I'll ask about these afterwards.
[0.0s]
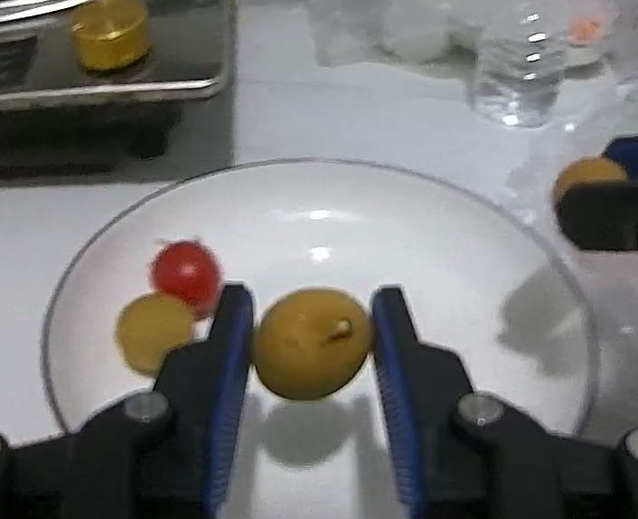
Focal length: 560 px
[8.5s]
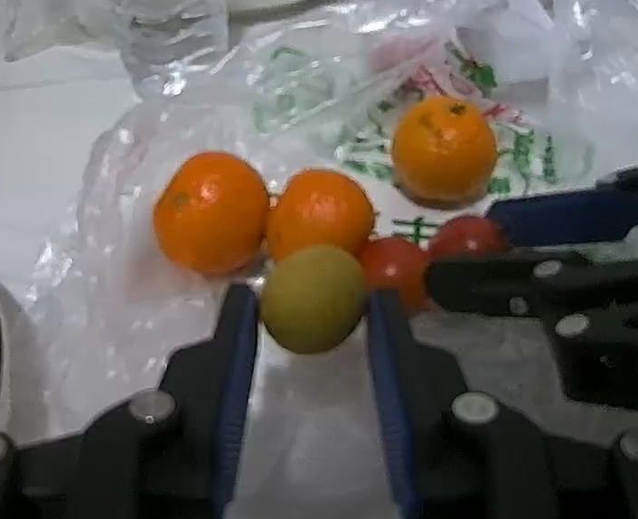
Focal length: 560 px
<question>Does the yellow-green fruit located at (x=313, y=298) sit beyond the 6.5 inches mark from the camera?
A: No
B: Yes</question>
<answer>A: No</answer>
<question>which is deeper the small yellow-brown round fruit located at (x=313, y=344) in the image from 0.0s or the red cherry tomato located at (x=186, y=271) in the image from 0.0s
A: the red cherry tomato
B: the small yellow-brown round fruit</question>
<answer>A: the red cherry tomato</answer>
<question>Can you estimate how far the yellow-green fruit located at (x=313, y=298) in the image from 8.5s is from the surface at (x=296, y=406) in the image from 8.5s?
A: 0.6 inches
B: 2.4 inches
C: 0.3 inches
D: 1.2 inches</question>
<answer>B: 2.4 inches</answer>
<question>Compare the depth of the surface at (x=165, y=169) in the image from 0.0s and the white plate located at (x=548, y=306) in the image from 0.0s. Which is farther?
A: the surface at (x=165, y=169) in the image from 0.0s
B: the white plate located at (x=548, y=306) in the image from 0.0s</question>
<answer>A: the surface at (x=165, y=169) in the image from 0.0s</answer>
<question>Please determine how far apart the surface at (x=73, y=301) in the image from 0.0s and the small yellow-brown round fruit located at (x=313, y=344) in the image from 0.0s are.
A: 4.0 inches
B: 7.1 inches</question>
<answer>A: 4.0 inches</answer>
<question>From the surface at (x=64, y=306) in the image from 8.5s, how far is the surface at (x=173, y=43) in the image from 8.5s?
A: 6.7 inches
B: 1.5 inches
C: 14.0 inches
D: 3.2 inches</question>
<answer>A: 6.7 inches</answer>
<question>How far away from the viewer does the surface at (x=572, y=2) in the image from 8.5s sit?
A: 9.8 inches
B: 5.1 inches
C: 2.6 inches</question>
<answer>A: 9.8 inches</answer>
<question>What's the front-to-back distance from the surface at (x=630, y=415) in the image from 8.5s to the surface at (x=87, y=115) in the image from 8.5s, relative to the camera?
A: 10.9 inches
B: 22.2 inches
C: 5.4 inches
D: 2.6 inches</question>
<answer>C: 5.4 inches</answer>
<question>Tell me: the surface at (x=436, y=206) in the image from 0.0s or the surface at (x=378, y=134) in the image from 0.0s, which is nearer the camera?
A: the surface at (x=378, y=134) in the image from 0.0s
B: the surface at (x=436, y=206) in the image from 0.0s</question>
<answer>B: the surface at (x=436, y=206) in the image from 0.0s</answer>
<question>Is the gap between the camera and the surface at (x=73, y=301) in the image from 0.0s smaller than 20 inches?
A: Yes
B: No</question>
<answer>A: Yes</answer>
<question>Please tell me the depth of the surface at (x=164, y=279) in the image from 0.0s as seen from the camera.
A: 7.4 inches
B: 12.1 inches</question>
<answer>A: 7.4 inches</answer>
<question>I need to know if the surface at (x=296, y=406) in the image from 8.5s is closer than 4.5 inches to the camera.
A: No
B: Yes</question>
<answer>A: No</answer>
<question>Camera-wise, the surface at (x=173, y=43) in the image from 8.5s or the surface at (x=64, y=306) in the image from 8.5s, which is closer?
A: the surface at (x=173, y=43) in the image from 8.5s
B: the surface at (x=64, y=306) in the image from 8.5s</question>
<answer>B: the surface at (x=64, y=306) in the image from 8.5s</answer>
